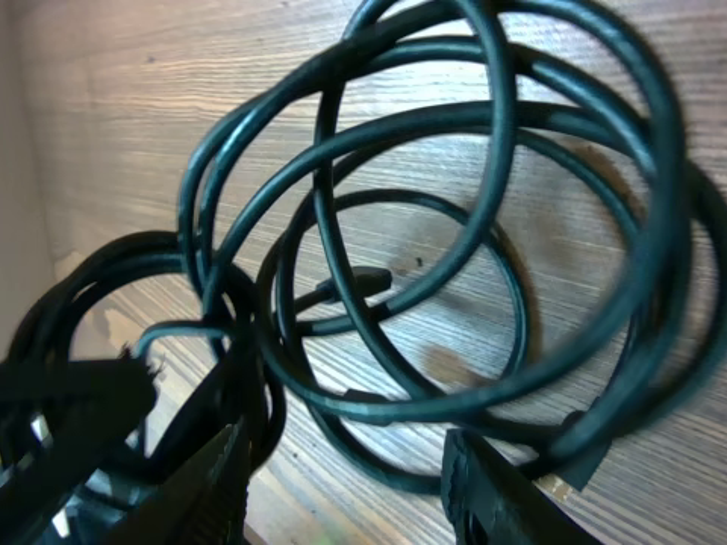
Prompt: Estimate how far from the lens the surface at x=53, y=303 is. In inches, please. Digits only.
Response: 5.7

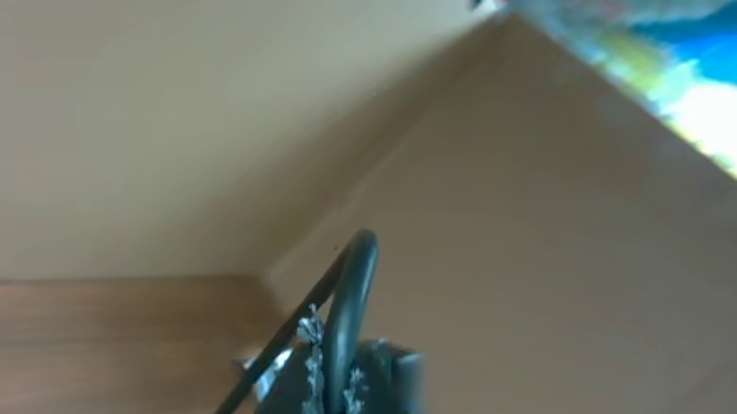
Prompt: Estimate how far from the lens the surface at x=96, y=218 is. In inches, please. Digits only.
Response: 29.5

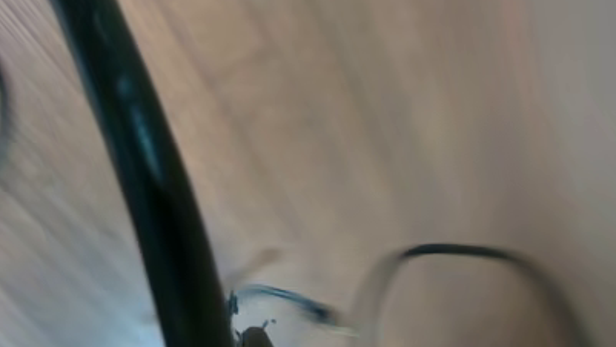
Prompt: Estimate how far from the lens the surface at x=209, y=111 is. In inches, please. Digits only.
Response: 12.7

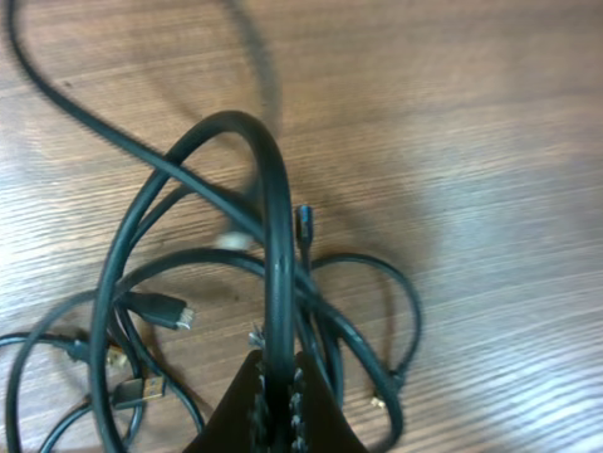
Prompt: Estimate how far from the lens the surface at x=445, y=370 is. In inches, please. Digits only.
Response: 11.7

